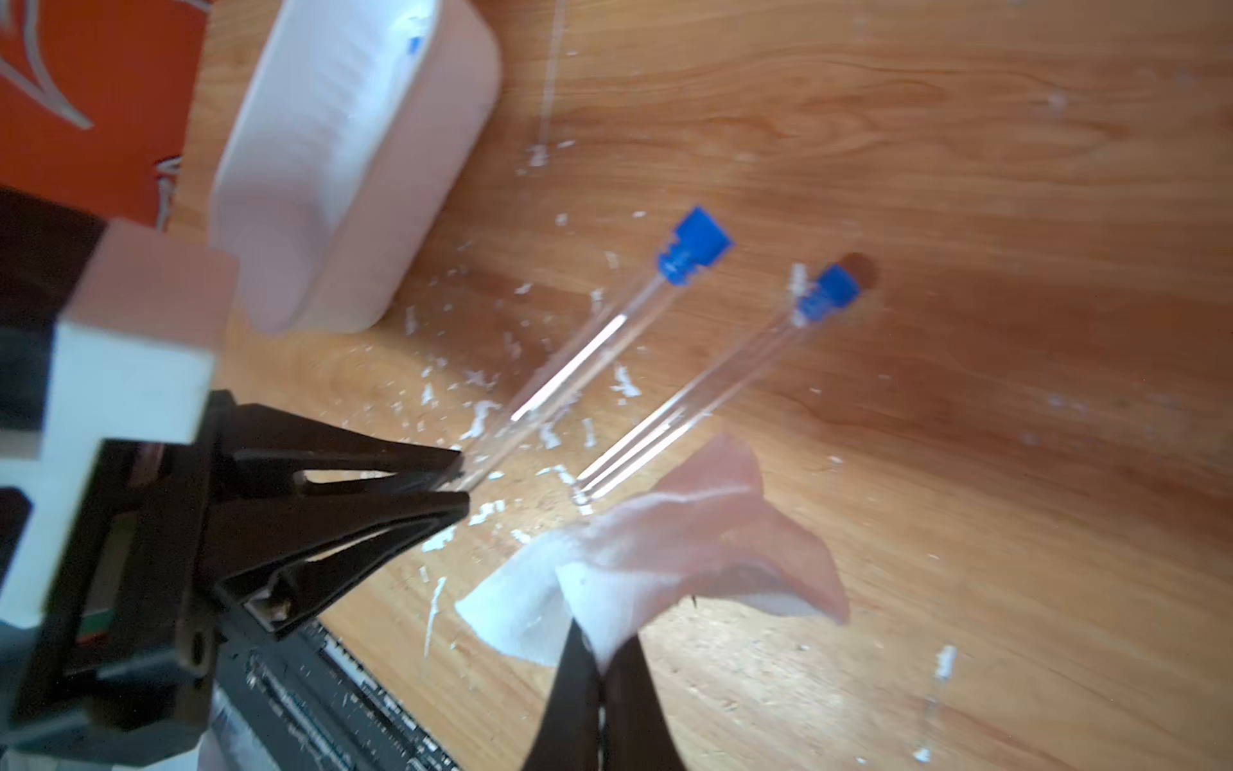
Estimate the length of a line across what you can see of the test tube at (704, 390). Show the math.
Actual span ≈ 17.4 cm
Endpoints: (575, 493), (870, 260)
Apparent span = √((870 - 575)² + (493 - 260)²) = 376 px
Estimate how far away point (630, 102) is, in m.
0.24
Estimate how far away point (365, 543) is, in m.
0.17
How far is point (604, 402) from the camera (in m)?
0.23
